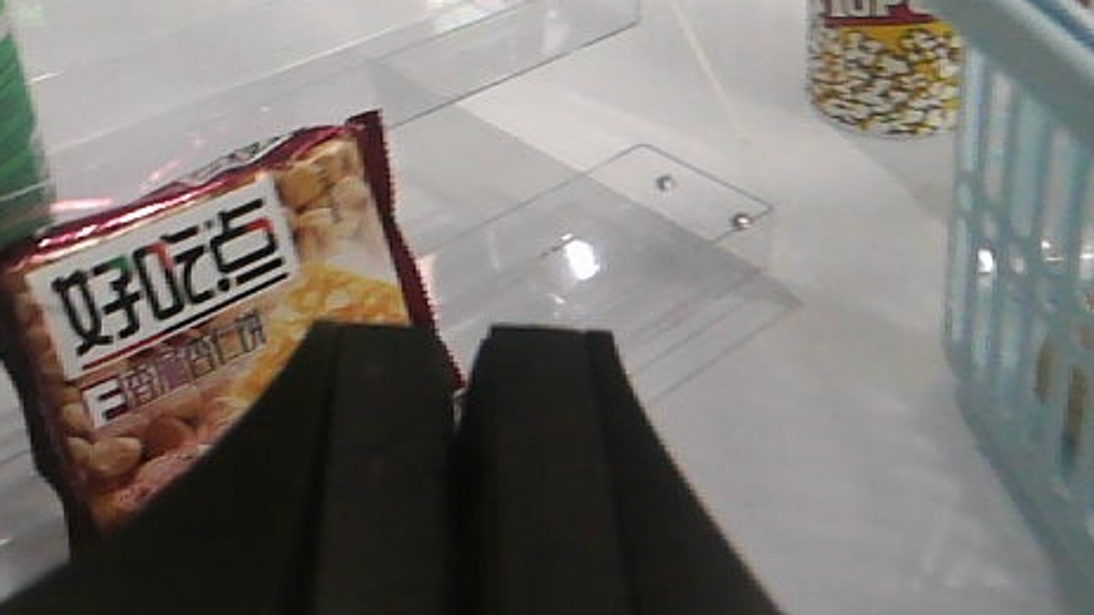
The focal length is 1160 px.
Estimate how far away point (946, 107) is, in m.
0.61
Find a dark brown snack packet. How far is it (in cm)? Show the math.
Pixel: (142, 318)
Edges: (22, 404), (400, 236)
Size in pixels = √((400 - 22)² + (404 - 236)²) = 414 px
True size ≈ 13.3 cm
Depth = focal length × true size / size in pixels = 1160 × 13.3 / 414 = 37.3 cm
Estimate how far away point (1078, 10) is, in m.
0.30
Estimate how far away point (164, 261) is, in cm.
35.1
